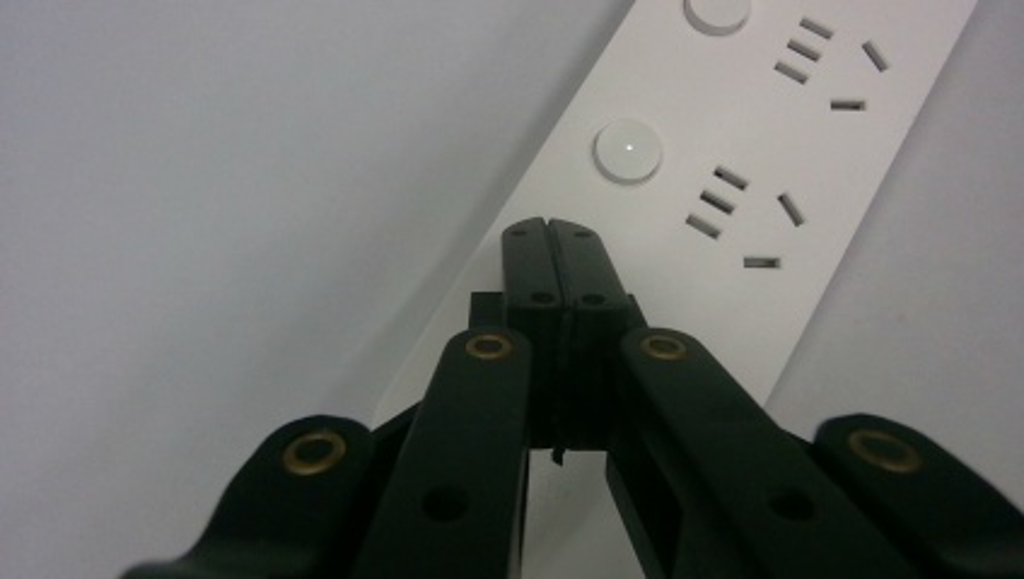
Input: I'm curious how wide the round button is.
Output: roughly 0.015 metres
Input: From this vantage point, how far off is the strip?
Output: roughly 0.114 metres
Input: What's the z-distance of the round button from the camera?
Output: roughly 0.114 metres
